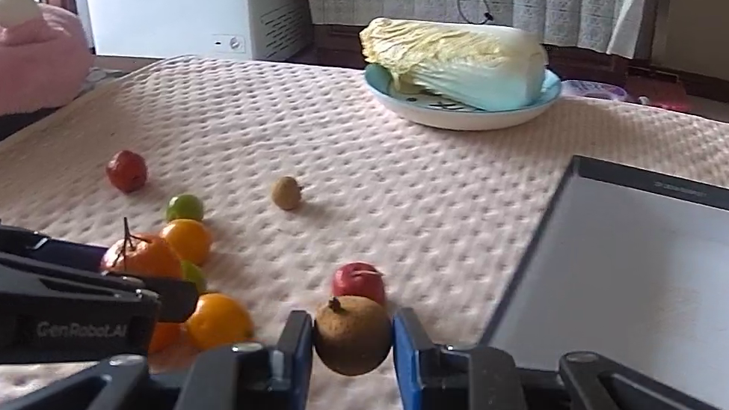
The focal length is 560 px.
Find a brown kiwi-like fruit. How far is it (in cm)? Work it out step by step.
Location: (354, 330)
Endpoints: (353, 295), (353, 375)
Size in pixels = 375 − 295 = 80 px
Actual size ≈ 2.0 cm
Distance = focal length × actual size / size in pixels = 560 × 2.0 / 80 = 14.0 cm
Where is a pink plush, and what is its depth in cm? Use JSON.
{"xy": [17, 57], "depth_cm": 51.0}
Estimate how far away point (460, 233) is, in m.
0.365
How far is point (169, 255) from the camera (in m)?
0.231
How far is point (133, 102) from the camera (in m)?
0.607
